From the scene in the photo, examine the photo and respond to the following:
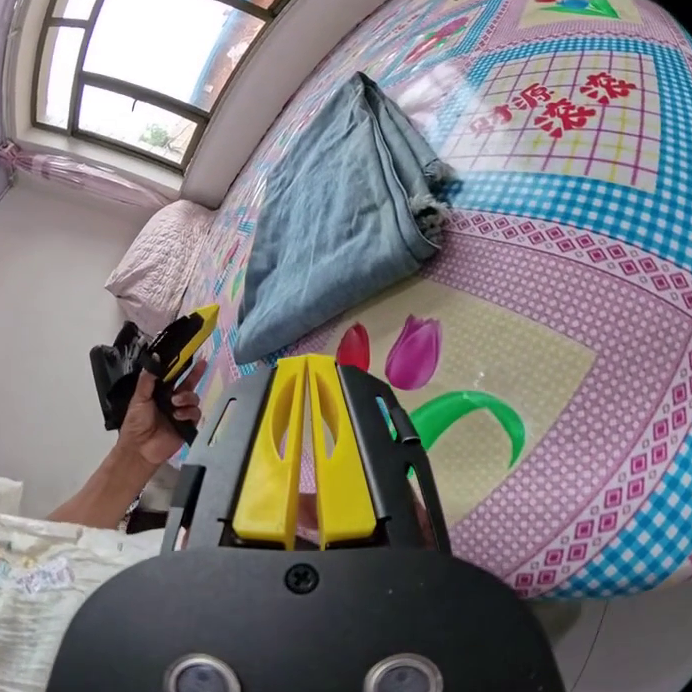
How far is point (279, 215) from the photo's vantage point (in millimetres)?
371

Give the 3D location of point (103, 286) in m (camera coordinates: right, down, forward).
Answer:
(-1.752, -0.480, 1.564)

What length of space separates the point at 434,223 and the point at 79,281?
236.4 centimetres

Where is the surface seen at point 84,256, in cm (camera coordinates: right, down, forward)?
(-189.8, -71.9, 146.4)

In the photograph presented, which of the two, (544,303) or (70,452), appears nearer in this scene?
(544,303)

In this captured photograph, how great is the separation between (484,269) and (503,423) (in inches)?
3.51

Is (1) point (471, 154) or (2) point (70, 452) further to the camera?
(2) point (70, 452)

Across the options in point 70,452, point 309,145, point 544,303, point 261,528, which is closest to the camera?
point 261,528

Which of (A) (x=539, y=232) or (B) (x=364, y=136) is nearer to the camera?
(A) (x=539, y=232)

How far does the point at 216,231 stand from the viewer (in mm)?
1375

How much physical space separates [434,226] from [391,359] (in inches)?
3.73

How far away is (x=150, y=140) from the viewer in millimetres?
1503

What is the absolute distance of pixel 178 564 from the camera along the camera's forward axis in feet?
0.127

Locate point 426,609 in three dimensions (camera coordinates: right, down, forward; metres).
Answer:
(0.017, 0.048, 0.037)

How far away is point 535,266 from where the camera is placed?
13.4 cm

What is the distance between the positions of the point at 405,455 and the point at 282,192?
16.57 inches

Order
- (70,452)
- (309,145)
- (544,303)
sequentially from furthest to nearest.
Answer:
(70,452), (309,145), (544,303)

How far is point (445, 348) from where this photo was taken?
0.165 metres

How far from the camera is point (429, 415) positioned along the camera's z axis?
0.159 metres

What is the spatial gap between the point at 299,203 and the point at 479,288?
260 millimetres

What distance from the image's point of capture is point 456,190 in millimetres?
190

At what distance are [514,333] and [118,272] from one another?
6.884 ft

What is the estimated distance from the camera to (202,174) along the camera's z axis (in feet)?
5.402
